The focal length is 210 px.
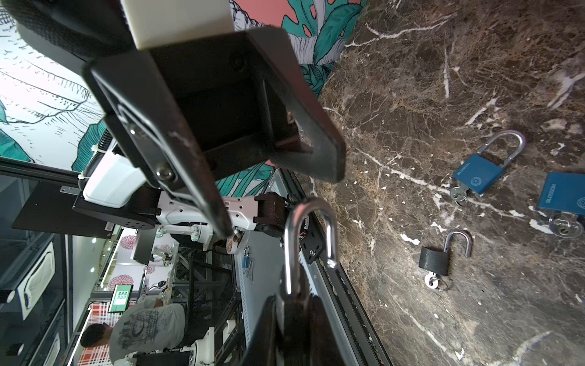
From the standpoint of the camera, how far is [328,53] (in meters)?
0.626

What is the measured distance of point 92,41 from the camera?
0.424 feet

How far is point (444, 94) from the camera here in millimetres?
316

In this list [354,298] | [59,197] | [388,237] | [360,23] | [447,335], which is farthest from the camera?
[59,197]

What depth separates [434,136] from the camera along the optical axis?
31.6cm

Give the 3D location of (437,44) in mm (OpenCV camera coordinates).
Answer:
(246, -227, 341)

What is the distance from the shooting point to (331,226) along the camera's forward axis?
9.4cm

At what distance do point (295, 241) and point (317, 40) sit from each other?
2.229ft

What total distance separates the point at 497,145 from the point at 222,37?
325 millimetres

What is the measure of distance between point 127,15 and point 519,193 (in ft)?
1.184

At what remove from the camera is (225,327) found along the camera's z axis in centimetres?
7.1

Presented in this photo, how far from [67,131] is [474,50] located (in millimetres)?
899

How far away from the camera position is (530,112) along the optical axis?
232mm

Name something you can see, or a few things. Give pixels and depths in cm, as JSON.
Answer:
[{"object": "black padlock", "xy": [434, 261], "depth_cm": 27.1}]

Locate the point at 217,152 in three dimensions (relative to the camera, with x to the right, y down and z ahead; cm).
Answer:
(-4.3, -2.1, 12.0)

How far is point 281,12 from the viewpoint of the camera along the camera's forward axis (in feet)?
1.756

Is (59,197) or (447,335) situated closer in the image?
(447,335)

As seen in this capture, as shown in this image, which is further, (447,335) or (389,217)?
(389,217)
